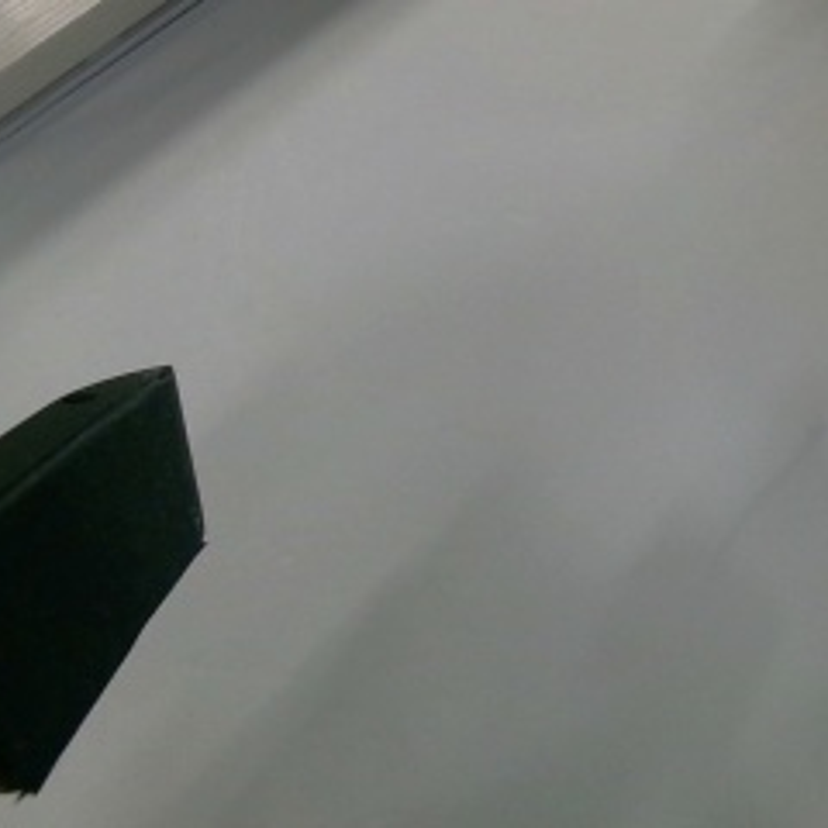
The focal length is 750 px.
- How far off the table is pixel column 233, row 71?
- 0.0 centimeters
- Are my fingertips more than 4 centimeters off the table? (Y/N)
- N
